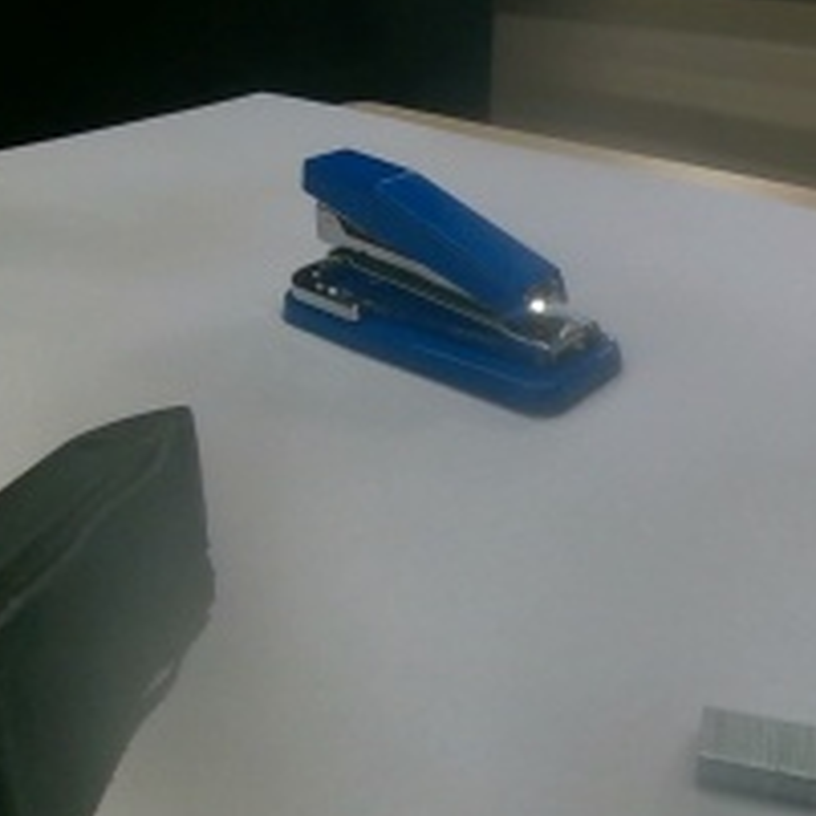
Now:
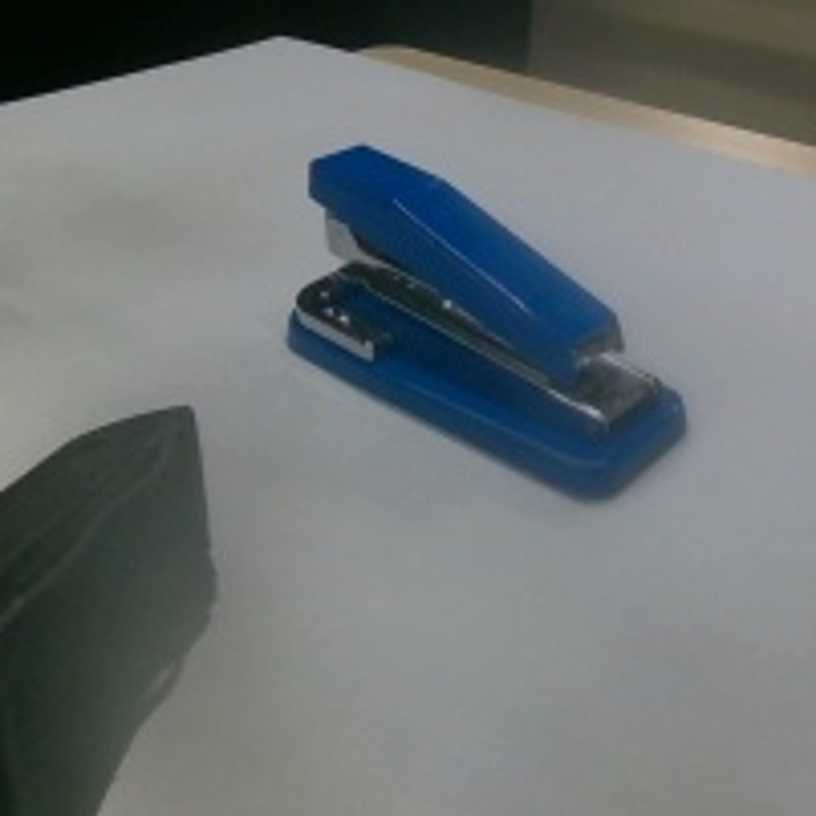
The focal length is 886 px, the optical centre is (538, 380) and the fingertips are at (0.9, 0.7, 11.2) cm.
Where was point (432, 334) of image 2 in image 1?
[408, 296]
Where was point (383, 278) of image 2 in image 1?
[366, 257]
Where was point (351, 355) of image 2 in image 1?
[338, 318]
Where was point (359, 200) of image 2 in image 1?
[346, 189]
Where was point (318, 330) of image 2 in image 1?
[310, 301]
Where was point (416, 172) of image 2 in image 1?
[393, 166]
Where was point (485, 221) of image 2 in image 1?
[452, 202]
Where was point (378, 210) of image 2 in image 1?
[362, 195]
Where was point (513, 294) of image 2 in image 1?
[474, 253]
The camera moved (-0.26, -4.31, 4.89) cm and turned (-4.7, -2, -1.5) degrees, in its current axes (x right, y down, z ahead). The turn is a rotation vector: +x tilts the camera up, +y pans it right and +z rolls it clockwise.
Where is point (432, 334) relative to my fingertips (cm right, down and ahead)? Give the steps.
In image 1: (408, 296)
Lens distortion: small
Without the rotation = (408, 296) rotated by (4.7, 2, 1.5) degrees = (441, 219)
Disparity in y = 219 - 334 = -115 px
Pixels from centre = 219 - 380 = -161 px
Depth = (focal length * move down - pixels from centre * move ahead) / disparity = (886 * (-4.31) - (-161) * 4.89) / (-115) = (-3818.66 - (-787.29)) / (-115) = -3031.37 / (-115) = 26.4 cm
Right of the camera = (x - centre x) * depth / focal length = (432 - 538) * 26.4 / 886 = -3.2 cm
Down from the camera = (y - centre y) * depth / focal length = (334 - 380) * 26.4 / 886 = -1.4 cm
Offset = (right, down, depth) - fingertips = (-3.2, -1.4, 26.4) - (0.9, 0.7, 11.2) = (-4.1, -2.1, 15.2) cm
Is that point where the fingertips would close? no
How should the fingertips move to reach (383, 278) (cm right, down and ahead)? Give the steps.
In image 1: (366, 257)
Lens distortion: small
Without the rotation = (366, 257) rotated by (4.7, 2, 1.5) degrees = (400, 179)
Disparity in y = 179 - 278 = -99 px
Pixels from centre = 179 - 380 = -201 px
Depth = (focal length * move down - pixels from centre * move ahead) / disparity = (886 * (-4.31) - (-201) * 4.89) / (-99) = (-3818.66 - (-982.89)) / (-99) = -2835.77 / (-99) = 28.6 cm
Right of the camera = (x - centre x) * depth / focal length = (383 - 538) * 28.6 / 886 = -5.0 cm
Down from the camera = (y - centre y) * depth / focal length = (278 - 380) * 28.6 / 886 = -3.3 cm
Offset = (right, down, depth) - fingertips = (-5.0, -3.3, 28.6) - (0.9, 0.7, 11.2) = (-5.9, -4.0, 17.4) cm
Is that point where the fingertips would close? no
